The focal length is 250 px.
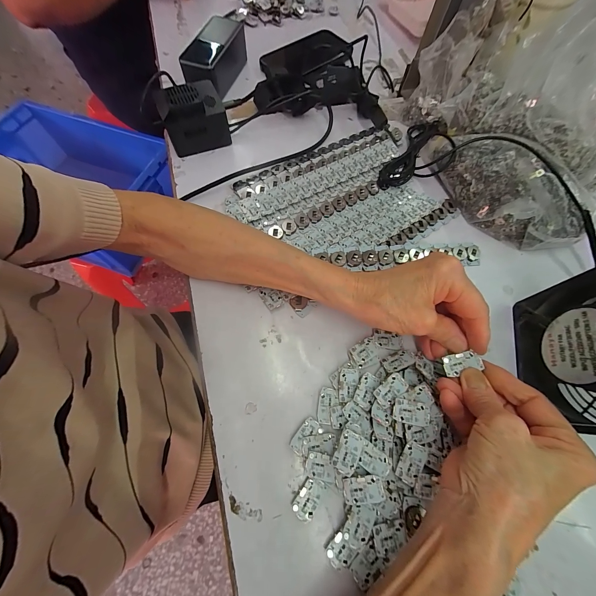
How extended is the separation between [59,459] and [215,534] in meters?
0.885

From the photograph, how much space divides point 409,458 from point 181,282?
114.5cm

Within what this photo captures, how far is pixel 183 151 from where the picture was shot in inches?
13.21

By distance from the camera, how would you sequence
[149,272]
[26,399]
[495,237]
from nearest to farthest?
[26,399]
[495,237]
[149,272]

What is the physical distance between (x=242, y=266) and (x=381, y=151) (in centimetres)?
26.3

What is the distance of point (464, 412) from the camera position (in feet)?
0.665

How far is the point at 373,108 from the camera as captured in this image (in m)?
0.351

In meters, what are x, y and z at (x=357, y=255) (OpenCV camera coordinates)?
(0.065, -0.047, 0.277)

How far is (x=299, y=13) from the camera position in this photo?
51.9cm

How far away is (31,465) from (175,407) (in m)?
0.153

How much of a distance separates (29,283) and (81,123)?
0.644m

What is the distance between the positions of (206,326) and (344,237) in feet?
0.593

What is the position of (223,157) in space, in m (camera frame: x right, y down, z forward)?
(-0.106, -0.197, 0.357)

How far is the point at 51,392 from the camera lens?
0.654 ft

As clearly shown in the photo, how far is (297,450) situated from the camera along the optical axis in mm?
210

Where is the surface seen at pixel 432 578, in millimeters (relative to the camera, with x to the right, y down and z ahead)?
(75, 157, 141)

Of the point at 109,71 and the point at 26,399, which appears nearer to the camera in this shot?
the point at 26,399

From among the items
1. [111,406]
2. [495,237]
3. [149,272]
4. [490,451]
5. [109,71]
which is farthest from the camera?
[149,272]

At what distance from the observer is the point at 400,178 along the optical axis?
12.87 inches

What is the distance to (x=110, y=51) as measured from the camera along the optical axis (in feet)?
2.185

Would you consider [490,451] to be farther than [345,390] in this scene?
No

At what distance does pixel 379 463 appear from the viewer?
198 mm

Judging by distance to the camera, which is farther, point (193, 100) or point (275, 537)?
point (193, 100)
